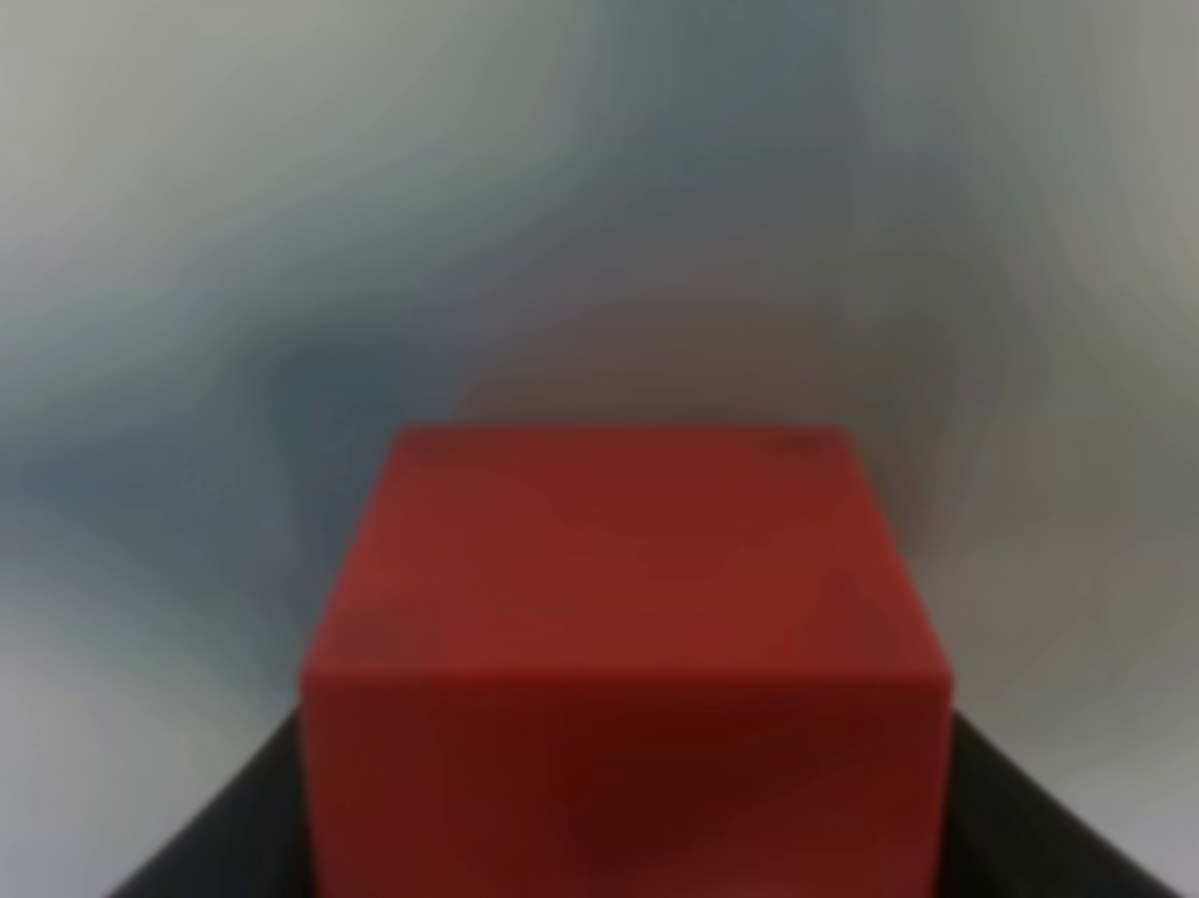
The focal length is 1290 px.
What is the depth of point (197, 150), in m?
0.11
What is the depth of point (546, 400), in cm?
12.2
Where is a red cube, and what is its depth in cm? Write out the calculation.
Pixel: (623, 666)
Opposite edges: (306, 661), (945, 661)
Size in pixels = 945 - 306 = 639 px
Physical size ≈ 4.3 cm
Distance from the camera = focal length · physical size / size in pixels = 1290 · 4.3 / 639 = 8.7 cm
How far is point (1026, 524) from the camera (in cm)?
12.4
